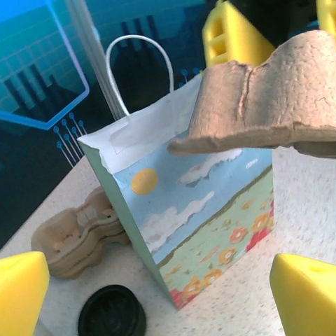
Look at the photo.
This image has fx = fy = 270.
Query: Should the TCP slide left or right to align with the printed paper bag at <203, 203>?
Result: right
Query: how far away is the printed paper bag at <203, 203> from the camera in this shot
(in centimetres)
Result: roughly 32.9 cm
